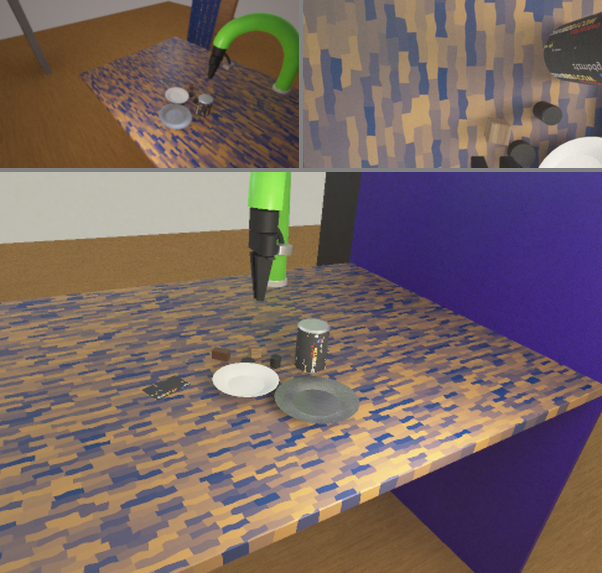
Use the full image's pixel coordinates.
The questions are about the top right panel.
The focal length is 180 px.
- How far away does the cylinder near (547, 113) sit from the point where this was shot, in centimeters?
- 20.9 centimeters from the camera.
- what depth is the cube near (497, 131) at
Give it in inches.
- About 8.3 inches from the camera.
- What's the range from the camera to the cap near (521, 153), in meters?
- Estimated at 0.229 meters.
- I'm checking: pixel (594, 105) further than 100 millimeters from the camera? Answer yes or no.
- yes
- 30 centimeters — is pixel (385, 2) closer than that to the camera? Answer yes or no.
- yes
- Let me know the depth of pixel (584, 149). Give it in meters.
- Estimated at 0.234 meters.
